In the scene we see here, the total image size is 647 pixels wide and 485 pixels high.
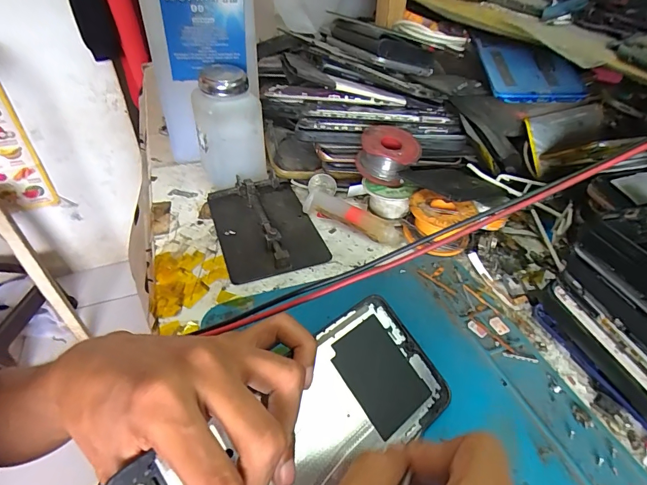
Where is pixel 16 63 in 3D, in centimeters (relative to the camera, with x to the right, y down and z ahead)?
(-87.8, -51.2, 111.0)

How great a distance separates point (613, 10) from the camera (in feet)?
0.907

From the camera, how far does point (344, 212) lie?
0.330 m

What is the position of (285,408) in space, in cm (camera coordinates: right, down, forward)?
(-1.6, 7.0, 16.4)

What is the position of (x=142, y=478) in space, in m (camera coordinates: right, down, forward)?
(-0.073, 0.095, 0.156)

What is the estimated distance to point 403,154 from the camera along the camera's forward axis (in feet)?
1.074

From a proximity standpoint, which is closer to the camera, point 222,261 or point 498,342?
point 498,342

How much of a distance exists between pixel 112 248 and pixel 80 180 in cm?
32.5

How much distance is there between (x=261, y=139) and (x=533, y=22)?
24.3 centimetres

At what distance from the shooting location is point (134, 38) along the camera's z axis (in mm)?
1163

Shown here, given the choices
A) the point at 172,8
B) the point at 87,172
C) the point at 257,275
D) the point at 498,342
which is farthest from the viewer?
the point at 87,172

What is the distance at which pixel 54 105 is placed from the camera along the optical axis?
118.6 cm

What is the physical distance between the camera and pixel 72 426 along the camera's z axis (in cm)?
17.1

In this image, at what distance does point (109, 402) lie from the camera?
0.522ft

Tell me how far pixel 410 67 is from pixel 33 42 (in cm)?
121.7

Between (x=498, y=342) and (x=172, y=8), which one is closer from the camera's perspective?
(x=498, y=342)

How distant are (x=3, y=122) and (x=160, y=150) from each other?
1082 mm

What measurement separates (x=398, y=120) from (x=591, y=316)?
229mm

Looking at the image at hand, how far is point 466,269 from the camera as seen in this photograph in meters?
0.304

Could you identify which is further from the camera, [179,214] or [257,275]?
[179,214]

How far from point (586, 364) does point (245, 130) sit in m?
0.307

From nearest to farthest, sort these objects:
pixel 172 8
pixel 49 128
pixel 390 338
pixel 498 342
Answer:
pixel 390 338 → pixel 498 342 → pixel 172 8 → pixel 49 128

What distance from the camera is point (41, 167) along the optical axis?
4.238 feet
